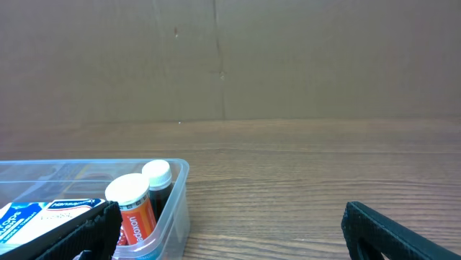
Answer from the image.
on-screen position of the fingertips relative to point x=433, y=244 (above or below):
above
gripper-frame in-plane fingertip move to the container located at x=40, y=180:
27.1 cm to the left / 13.5 cm down
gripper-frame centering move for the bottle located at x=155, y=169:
8.0 cm to the left / 7.4 cm down
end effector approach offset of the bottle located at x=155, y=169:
14.1 cm
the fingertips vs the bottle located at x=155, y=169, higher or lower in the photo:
lower
